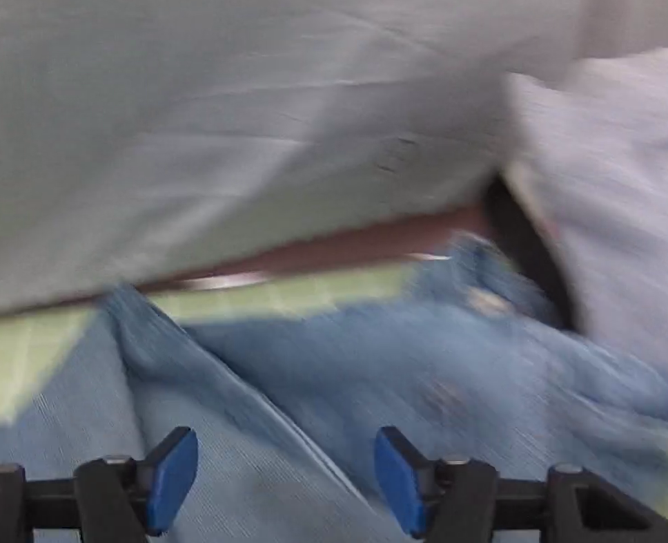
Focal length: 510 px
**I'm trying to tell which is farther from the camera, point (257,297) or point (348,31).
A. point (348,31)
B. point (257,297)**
B

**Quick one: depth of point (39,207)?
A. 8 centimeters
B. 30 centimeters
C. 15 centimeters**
B

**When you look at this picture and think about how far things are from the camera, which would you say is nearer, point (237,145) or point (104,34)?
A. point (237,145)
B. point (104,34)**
B

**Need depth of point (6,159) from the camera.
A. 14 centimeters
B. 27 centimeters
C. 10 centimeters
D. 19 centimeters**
B

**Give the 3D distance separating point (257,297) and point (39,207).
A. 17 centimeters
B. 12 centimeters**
A

